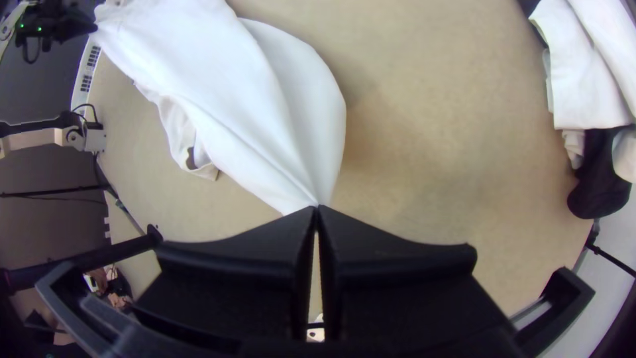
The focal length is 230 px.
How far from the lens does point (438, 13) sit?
0.583ft

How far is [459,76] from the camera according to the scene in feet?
0.578

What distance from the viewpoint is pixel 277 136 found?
137mm

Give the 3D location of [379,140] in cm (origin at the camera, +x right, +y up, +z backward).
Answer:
(5.5, 1.1, -20.0)

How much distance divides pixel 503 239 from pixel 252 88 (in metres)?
0.268

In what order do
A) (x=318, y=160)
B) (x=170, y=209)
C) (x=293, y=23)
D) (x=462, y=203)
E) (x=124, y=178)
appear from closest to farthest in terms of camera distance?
1. (x=318, y=160)
2. (x=462, y=203)
3. (x=293, y=23)
4. (x=170, y=209)
5. (x=124, y=178)

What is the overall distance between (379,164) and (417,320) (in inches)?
6.97

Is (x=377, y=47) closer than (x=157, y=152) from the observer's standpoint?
Yes

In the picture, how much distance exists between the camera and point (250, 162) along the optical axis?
13.4 cm

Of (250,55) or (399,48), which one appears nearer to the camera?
(250,55)

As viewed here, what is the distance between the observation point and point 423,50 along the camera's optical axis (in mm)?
185

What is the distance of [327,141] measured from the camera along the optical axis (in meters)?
0.146

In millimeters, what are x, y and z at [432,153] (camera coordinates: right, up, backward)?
(102, -1, -186)

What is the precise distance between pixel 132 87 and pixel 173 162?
0.222 metres

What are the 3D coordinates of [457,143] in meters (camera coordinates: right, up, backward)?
(0.126, 0.008, -0.179)

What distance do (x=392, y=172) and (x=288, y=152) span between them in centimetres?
10.7

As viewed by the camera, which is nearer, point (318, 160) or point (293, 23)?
point (318, 160)

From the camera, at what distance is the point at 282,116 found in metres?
0.140

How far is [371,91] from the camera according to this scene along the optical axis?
201 millimetres

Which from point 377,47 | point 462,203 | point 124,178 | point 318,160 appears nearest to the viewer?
point 318,160

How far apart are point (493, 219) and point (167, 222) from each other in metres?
0.431

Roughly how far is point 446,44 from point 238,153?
0.682 feet

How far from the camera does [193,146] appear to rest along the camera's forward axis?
0.763ft
